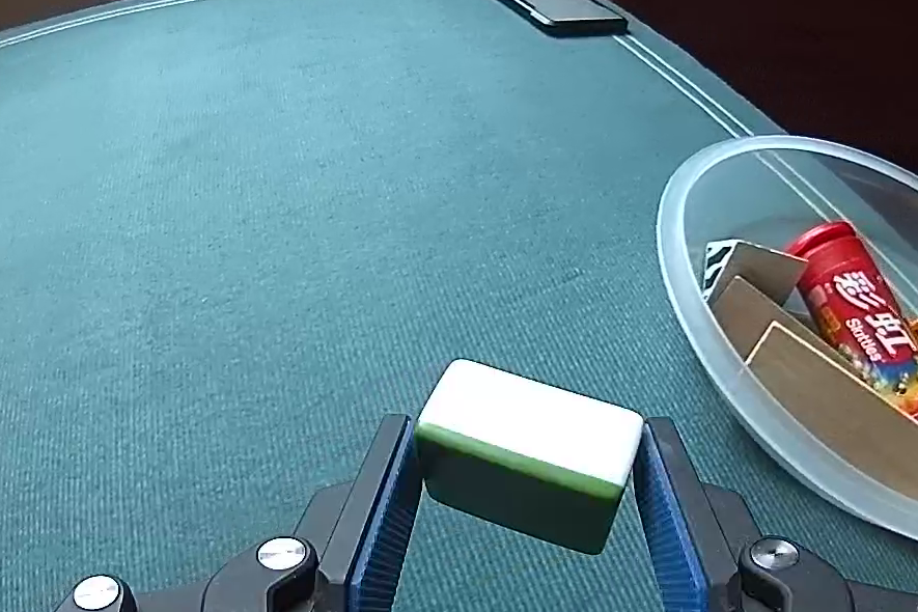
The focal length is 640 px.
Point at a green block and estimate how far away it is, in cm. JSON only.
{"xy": [519, 452], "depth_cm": 10.2}
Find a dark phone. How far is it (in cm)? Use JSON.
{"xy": [559, 8], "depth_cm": 46.2}
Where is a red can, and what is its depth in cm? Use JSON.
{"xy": [846, 294], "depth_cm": 22.1}
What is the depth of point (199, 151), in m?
0.285
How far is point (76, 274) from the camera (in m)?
0.216
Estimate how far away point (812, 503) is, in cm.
19.1
